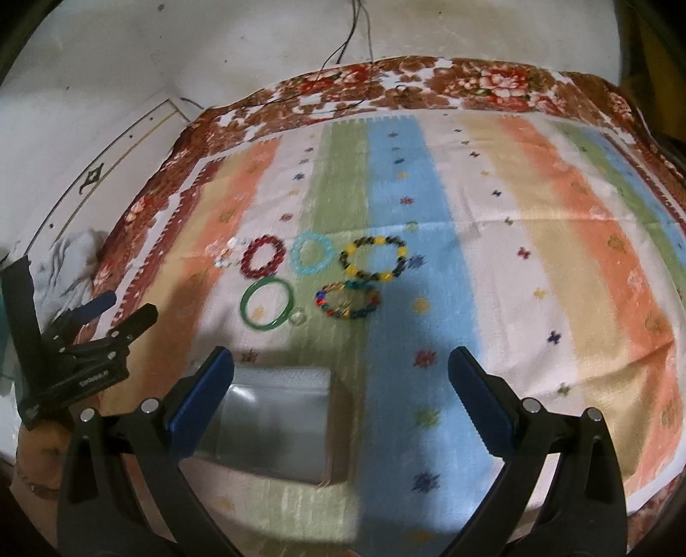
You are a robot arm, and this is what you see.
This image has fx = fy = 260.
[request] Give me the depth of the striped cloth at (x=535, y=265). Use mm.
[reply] 257 mm
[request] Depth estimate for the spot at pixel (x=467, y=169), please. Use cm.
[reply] 38.2 cm
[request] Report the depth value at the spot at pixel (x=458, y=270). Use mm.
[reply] 283 mm
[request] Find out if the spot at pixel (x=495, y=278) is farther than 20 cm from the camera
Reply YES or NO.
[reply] YES
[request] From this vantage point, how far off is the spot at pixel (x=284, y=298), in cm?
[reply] 31.7 cm
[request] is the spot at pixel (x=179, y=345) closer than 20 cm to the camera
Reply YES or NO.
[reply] NO
